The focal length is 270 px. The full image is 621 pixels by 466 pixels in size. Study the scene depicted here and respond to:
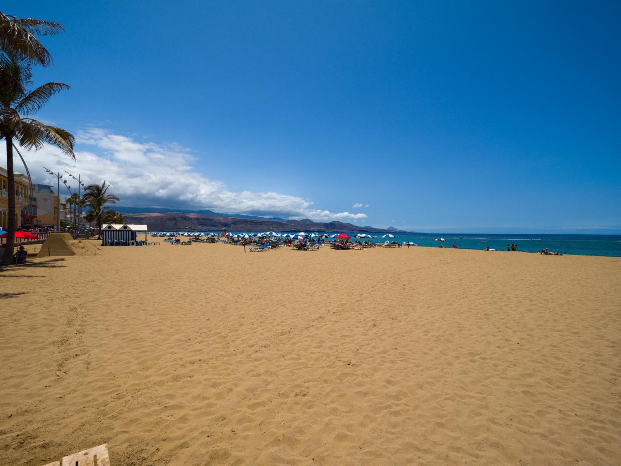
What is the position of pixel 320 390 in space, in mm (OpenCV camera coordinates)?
(132, 2149, 3603)

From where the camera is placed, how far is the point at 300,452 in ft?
8.48

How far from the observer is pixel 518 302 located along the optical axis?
26.3ft

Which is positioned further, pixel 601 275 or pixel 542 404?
pixel 601 275

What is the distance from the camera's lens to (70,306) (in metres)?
6.76

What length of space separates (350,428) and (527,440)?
1.90 metres

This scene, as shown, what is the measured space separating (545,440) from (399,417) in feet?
4.98

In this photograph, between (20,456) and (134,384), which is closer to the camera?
(20,456)

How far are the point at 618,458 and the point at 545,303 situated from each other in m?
6.62

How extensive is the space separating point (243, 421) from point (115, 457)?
1174 millimetres

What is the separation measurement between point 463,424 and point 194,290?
831 centimetres

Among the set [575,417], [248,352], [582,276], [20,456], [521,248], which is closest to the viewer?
[20,456]

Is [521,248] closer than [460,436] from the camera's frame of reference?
No

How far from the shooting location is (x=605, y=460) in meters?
2.66

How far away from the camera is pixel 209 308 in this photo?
7089mm

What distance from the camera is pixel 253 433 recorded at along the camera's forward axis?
280 cm

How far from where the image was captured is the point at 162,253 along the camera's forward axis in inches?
882

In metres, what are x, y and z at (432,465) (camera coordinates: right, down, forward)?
(1.15, 2.18, 2.48)

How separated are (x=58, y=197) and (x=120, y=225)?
6.21 m

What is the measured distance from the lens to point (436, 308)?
736 centimetres

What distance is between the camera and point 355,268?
15.1 m

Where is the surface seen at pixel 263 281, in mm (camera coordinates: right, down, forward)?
(-1924, 1997, 10839)

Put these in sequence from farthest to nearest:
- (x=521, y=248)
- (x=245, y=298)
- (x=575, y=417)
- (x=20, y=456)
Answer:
(x=521, y=248) > (x=245, y=298) > (x=575, y=417) > (x=20, y=456)
